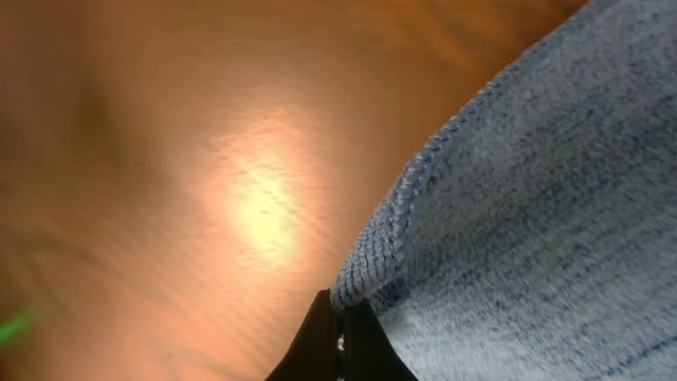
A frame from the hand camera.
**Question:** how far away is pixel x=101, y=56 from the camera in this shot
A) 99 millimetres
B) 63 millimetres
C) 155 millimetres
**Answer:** C

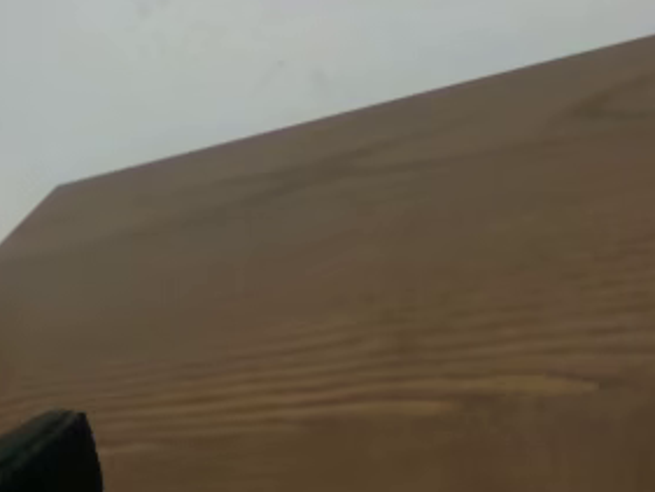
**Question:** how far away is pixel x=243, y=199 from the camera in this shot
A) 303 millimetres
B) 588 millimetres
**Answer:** B

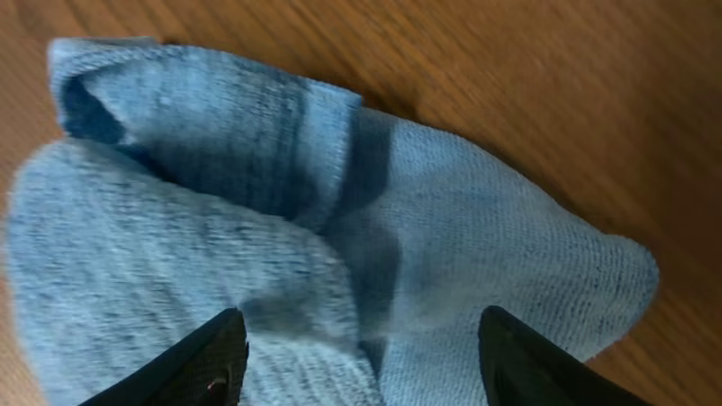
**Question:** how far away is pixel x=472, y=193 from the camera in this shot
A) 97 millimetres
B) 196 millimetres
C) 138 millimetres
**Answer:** C

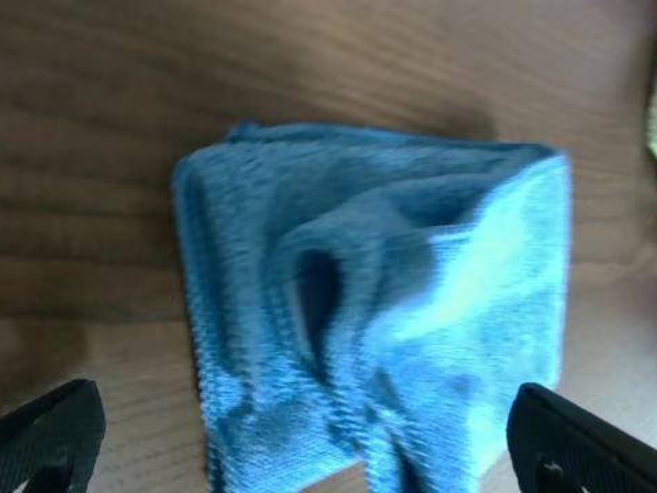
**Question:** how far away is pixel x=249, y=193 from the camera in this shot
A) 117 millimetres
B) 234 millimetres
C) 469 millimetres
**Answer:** A

